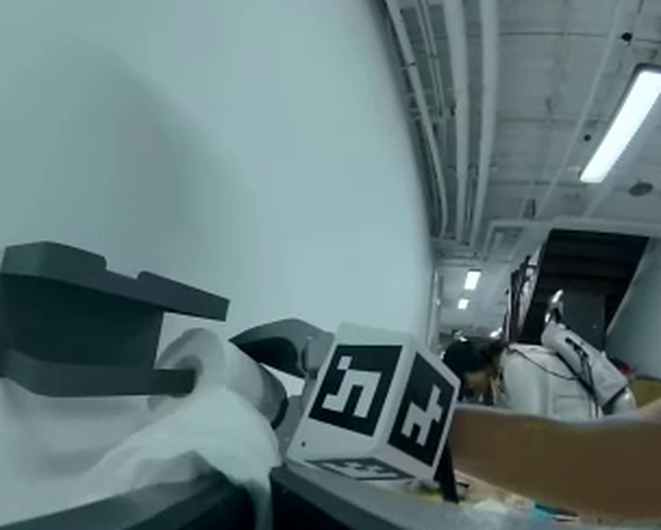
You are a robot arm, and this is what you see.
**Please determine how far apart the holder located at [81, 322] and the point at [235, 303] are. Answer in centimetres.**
23.4 cm.

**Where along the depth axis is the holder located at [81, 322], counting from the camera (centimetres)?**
22.7 cm.

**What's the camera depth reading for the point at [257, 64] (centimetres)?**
48.6 cm.

